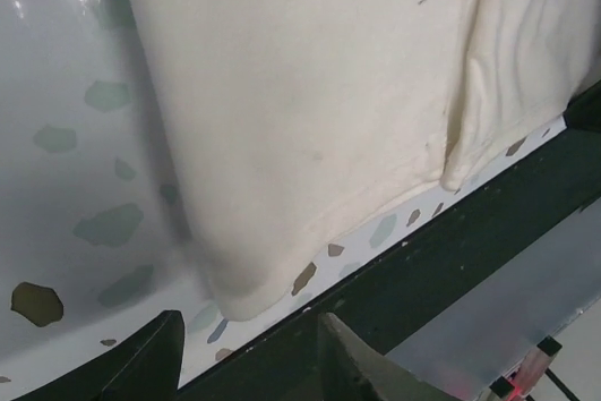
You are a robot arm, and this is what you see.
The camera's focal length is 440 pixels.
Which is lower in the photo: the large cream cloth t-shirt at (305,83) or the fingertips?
the fingertips
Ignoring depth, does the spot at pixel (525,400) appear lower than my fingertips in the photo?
yes
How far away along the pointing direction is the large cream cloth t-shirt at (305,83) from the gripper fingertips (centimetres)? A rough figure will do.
5
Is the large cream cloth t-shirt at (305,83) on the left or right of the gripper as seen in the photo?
right
